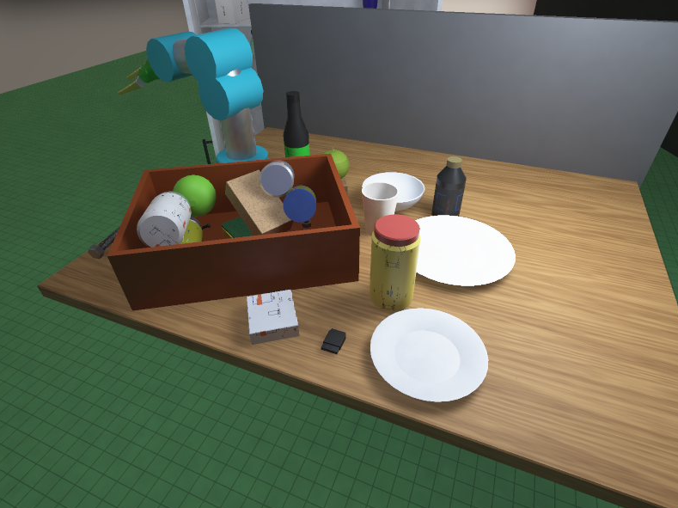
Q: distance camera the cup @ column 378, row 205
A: Roughly 31.9 inches
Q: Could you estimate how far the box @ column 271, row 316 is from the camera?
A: Roughly 25.8 inches
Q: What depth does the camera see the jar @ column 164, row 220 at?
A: Roughly 26.4 inches
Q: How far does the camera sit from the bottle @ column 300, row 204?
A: Roughly 30.3 inches
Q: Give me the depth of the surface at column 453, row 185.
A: Roughly 33.7 inches
